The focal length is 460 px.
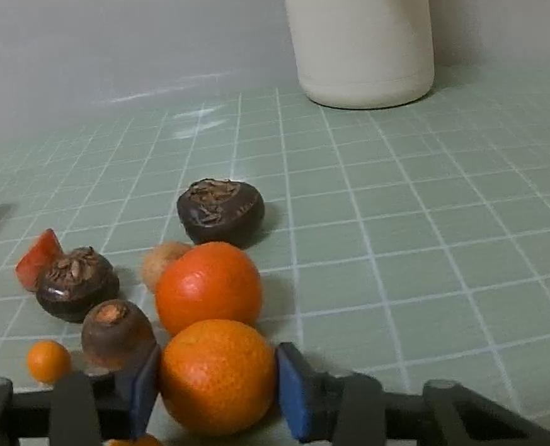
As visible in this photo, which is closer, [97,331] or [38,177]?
[97,331]

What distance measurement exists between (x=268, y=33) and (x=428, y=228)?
33.7 cm

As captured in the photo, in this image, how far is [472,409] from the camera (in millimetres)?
80

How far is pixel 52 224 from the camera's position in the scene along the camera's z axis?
30.6cm

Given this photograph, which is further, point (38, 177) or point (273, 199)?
point (38, 177)

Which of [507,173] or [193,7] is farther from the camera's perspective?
[193,7]

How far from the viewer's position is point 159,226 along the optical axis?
0.280m

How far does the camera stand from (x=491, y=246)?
0.707 ft

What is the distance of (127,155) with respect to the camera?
0.391 meters

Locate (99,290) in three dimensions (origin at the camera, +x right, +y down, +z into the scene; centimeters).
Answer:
(-8.2, 3.2, 20.8)

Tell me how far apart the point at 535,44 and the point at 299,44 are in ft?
1.020

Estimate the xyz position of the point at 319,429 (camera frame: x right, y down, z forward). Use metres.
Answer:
(0.010, 0.043, 0.092)

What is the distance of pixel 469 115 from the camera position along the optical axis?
359 mm

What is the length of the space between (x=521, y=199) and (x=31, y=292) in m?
0.287

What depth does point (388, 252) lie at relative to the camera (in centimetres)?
22.6

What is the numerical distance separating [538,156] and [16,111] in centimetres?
57.8

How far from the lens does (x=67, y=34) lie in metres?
0.482
